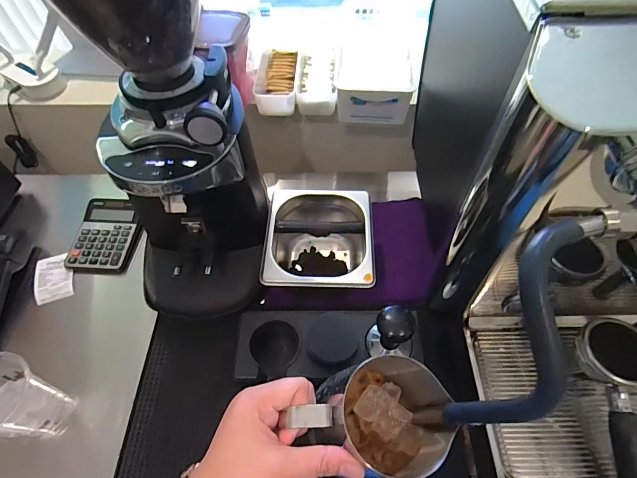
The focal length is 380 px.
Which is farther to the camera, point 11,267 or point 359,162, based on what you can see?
point 359,162

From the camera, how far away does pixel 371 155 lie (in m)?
0.841

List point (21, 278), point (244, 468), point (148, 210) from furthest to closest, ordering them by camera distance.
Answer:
point (21, 278) > point (148, 210) > point (244, 468)

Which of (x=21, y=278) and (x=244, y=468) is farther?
(x=21, y=278)

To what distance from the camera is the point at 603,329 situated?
1.290ft

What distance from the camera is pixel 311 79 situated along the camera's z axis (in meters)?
0.739

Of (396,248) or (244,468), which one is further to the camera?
(396,248)

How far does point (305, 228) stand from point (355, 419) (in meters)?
0.317

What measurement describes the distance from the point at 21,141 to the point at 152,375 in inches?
25.13

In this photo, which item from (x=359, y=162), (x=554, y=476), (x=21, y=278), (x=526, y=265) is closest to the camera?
(x=526, y=265)

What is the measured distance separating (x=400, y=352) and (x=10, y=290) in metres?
0.628

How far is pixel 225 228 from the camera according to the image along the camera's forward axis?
57.8 centimetres

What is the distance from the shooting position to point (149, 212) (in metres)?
0.582

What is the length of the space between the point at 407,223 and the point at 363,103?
0.227 m

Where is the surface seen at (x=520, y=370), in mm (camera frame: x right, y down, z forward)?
(239, 155, 444)

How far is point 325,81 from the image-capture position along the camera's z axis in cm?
73.7

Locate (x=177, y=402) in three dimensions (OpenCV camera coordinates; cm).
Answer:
(-20.2, 23.4, 53.8)

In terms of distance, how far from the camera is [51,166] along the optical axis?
0.880m

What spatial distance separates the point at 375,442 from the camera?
323mm

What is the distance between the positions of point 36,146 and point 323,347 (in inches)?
32.06

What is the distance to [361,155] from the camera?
33.25 inches

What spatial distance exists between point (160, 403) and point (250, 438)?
13.51 inches

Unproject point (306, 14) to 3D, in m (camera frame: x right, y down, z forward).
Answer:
(-0.028, -0.543, 0.912)
